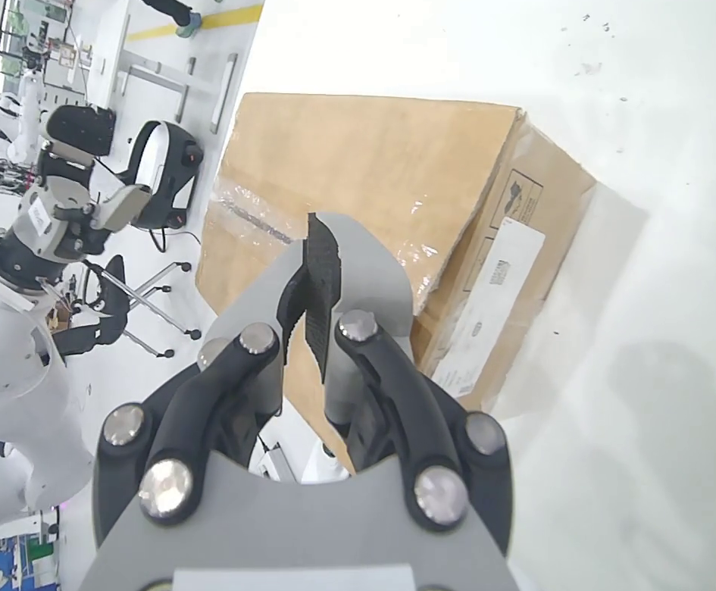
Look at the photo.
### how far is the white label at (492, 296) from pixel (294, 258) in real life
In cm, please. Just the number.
16.4

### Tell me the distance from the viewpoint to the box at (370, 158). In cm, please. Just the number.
23.7

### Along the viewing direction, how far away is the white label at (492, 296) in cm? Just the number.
24.2

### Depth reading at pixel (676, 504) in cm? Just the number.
27.0

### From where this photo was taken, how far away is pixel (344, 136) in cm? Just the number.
25.6

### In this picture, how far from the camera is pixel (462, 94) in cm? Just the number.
36.7

